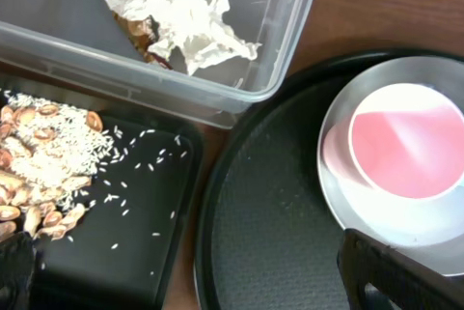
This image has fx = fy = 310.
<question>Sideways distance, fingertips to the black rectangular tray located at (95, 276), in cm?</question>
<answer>left 8.4</answer>
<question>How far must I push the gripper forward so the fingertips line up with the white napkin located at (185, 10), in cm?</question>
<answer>21.9</answer>
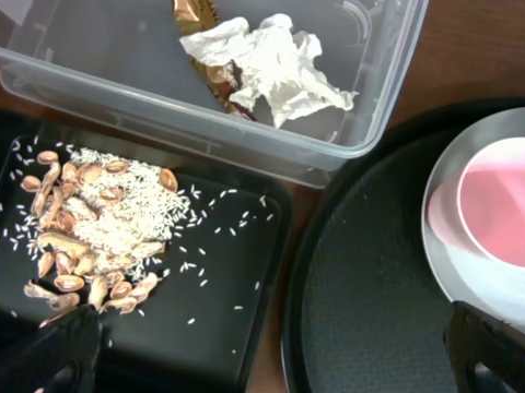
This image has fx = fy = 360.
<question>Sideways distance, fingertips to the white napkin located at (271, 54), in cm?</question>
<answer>left 0.3</answer>
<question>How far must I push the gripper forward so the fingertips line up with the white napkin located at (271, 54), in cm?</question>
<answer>21.9</answer>
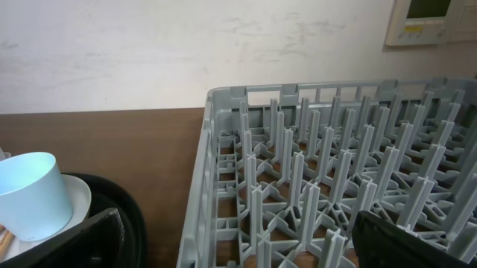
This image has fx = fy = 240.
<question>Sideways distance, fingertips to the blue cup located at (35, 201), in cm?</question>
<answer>left 21.3</answer>
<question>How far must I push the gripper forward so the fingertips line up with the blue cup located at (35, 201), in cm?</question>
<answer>12.6</answer>
